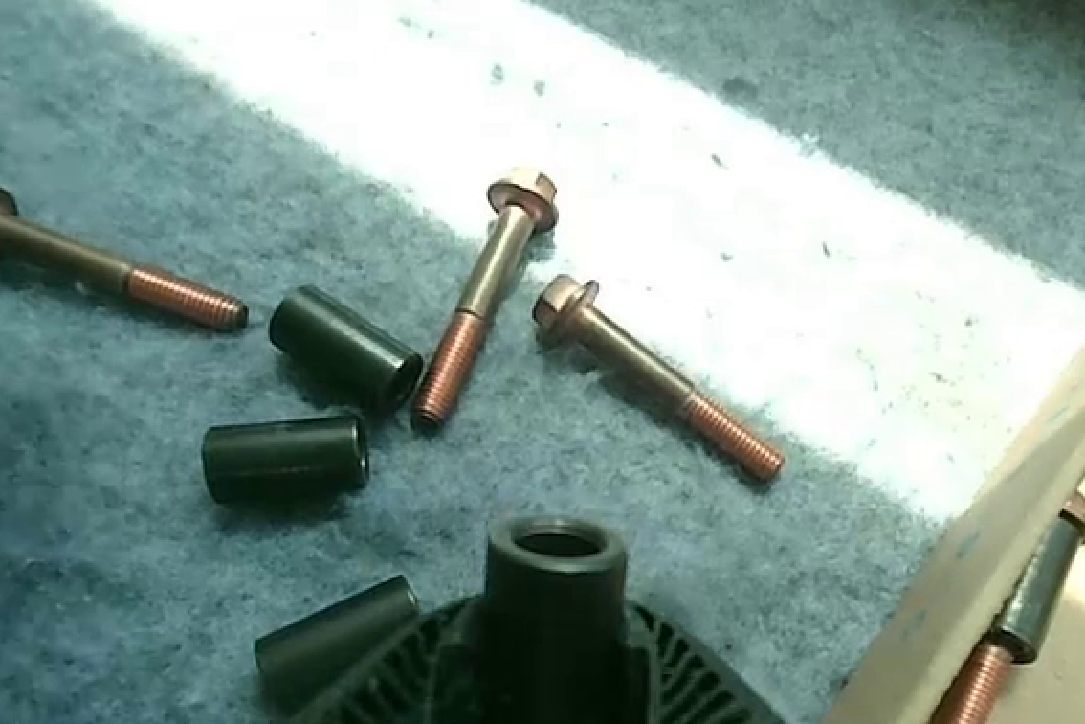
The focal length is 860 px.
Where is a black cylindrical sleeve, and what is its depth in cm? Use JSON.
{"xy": [555, 575], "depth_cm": 11.2}
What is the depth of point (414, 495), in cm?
21.0
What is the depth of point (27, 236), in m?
0.213
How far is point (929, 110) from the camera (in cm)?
27.7
